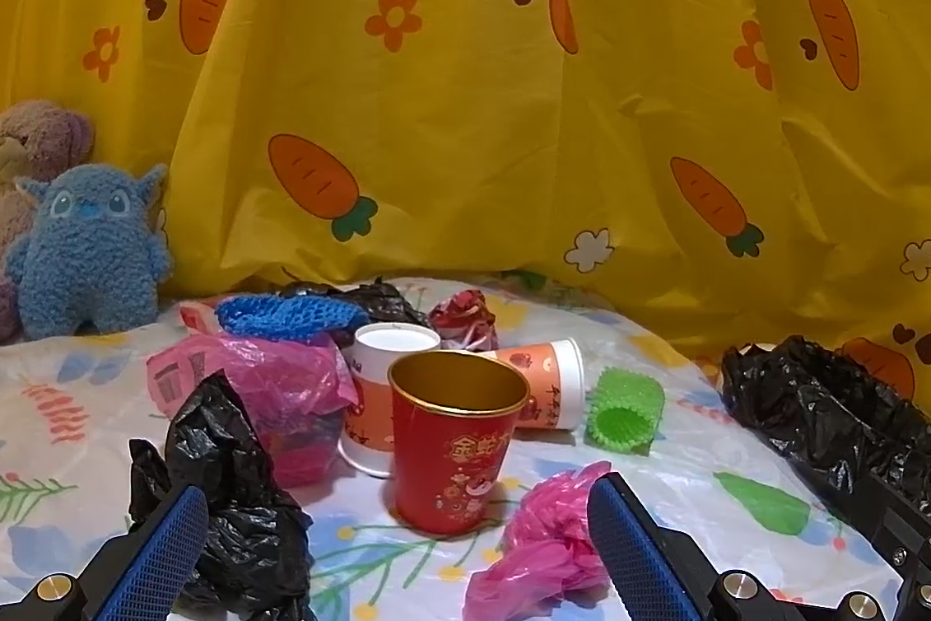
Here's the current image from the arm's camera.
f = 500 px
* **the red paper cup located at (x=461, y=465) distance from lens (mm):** 235
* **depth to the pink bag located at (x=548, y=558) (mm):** 188
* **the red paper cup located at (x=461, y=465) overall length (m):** 0.100
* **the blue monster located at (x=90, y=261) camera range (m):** 0.453
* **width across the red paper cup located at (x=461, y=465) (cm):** 5.6
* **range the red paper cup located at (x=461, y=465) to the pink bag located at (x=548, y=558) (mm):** 65
